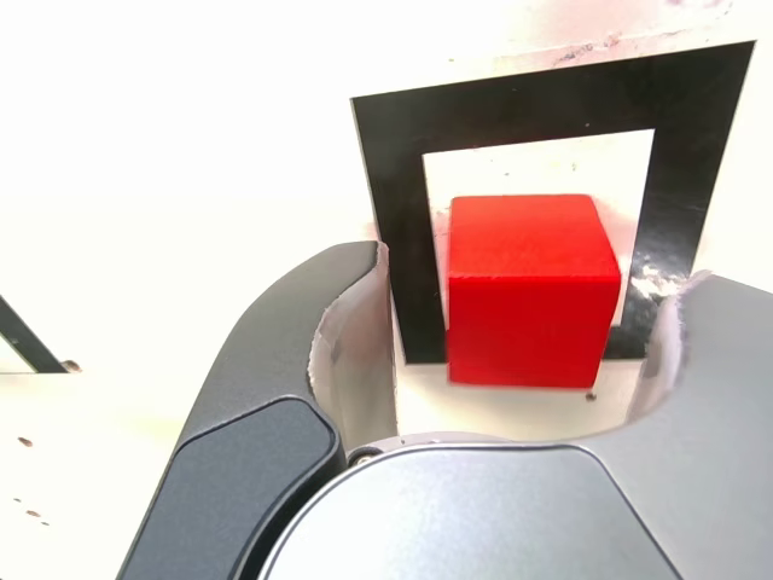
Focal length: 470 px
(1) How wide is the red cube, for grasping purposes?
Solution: 3.9 cm
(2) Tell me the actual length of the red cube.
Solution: 5.4 cm
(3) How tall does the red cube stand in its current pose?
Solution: 4.3 cm
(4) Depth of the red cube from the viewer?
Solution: 10.9 cm
